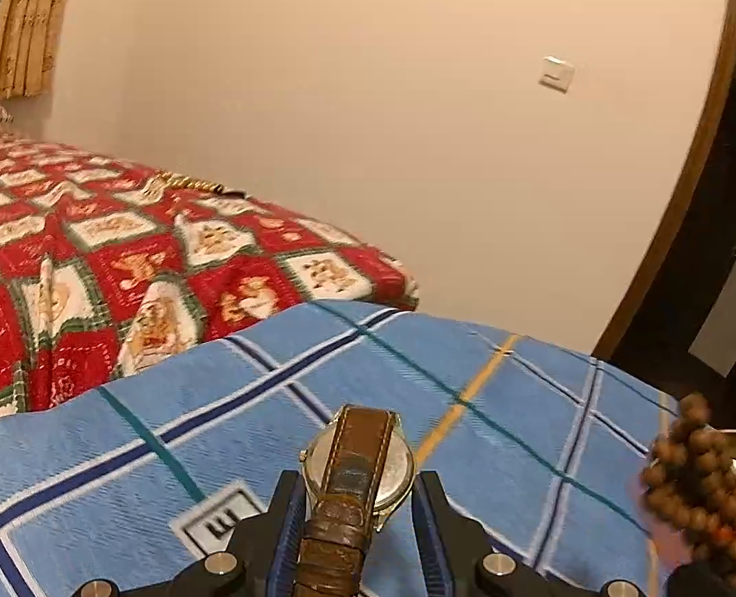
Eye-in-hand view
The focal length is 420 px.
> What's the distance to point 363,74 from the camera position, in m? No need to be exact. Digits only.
1.27
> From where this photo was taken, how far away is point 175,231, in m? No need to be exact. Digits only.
0.34
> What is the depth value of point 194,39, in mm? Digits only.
1443
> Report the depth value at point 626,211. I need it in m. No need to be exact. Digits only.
1.08
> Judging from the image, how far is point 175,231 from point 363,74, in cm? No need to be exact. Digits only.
117
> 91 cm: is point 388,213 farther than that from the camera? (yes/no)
yes
